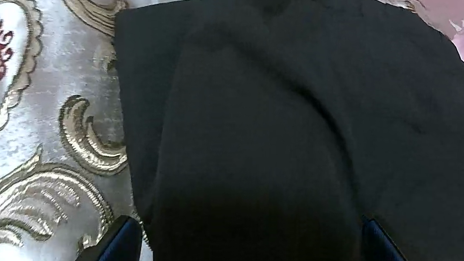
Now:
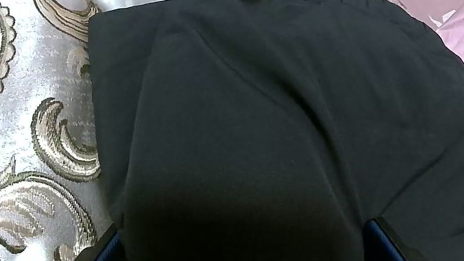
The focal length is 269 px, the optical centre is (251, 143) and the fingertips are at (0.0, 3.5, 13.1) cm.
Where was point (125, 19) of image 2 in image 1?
[153, 18]
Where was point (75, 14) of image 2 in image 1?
[101, 8]
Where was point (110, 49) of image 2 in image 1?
[138, 49]
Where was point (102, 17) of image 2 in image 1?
[130, 14]
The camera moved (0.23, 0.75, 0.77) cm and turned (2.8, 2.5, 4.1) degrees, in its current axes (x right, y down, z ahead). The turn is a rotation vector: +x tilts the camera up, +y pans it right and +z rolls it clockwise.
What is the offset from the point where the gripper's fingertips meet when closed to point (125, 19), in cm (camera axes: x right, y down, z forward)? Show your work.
Same point in image 1: (153, 18)
Lens distortion: too large to triangulate
Estimated depth: about 12.5 cm
Right of the camera: about -7.0 cm
Down from the camera: about -6.8 cm
Offset = (right, down, depth) - fingertips = (-7.0, -6.8, 12.5) - (0.0, 3.5, 13.1) = (-7.0, -10.3, -0.6) cm
Between the fingers? no
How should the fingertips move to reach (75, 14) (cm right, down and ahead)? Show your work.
Same point in image 1: (101, 8)
Lens distortion: too large to triangulate
Estimated depth: about 11.3 cm
Right of the camera: about -9.8 cm
Down from the camera: about -7.2 cm
Offset = (right, down, depth) - fingertips = (-9.8, -7.2, 11.3) - (0.0, 3.5, 13.1) = (-9.8, -10.7, -1.8) cm
Between the fingers? no
